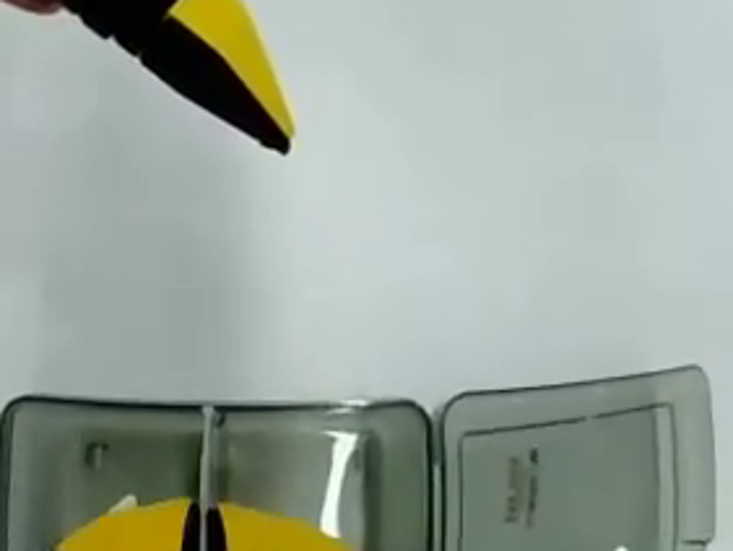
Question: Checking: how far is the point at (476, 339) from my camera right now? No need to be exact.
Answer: It's 20 cm away.

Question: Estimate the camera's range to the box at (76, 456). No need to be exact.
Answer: It's about 16 cm away.

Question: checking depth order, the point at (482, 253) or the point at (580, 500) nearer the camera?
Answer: That's the point at (580, 500).

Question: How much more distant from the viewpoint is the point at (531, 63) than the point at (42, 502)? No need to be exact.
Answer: Roughly 12 cm.

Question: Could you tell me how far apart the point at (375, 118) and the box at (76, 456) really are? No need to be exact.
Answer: 18 cm

